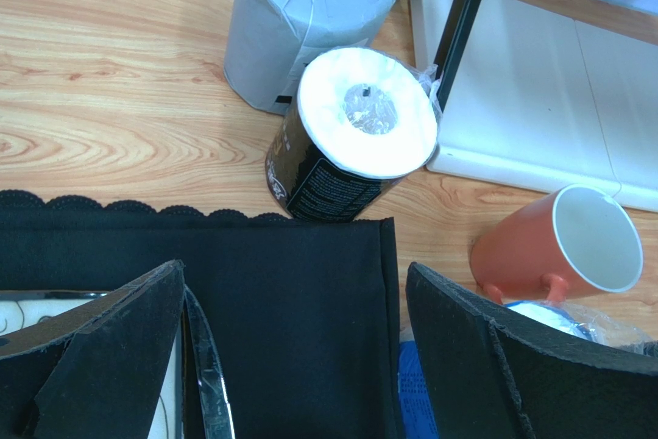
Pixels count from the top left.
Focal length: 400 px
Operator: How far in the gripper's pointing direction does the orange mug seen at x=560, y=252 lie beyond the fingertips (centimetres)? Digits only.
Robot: 8.0
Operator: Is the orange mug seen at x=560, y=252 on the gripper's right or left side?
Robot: right
